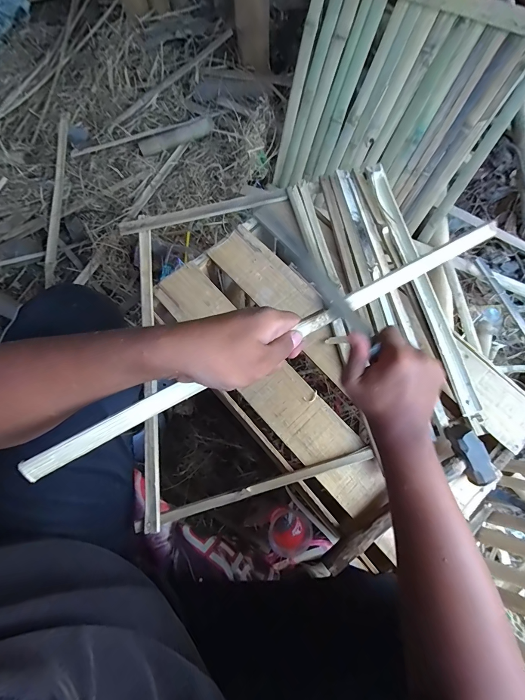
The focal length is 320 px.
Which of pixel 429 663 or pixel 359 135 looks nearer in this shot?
pixel 429 663

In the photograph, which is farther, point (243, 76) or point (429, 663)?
point (243, 76)

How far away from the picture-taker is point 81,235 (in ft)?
3.175

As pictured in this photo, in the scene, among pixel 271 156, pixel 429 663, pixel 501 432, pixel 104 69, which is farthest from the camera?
pixel 104 69

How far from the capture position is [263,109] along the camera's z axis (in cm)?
90.3

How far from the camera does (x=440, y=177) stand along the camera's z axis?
2.568 feet

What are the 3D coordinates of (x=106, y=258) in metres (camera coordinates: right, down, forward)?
(-0.435, -0.252, 0.897)

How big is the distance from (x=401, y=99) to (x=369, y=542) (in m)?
0.894

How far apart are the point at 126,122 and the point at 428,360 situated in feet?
3.902

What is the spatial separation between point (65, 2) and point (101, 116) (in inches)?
21.75

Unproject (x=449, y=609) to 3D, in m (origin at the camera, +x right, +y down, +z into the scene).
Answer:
(0.155, 0.215, 0.269)

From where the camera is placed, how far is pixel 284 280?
1.891ft

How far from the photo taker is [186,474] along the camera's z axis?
72.5cm

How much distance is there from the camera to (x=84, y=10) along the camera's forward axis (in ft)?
3.867

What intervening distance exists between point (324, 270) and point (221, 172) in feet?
2.003

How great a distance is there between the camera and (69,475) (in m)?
0.374

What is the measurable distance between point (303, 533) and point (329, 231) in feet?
2.055

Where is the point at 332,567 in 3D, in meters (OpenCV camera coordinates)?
(0.091, 0.284, 0.424)

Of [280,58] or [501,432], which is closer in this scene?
[501,432]

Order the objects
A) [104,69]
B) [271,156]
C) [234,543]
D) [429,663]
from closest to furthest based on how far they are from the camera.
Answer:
[429,663] < [234,543] < [271,156] < [104,69]

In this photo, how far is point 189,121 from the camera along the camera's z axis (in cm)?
101.6

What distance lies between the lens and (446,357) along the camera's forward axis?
50.6cm

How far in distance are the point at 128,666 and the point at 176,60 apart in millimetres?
1378
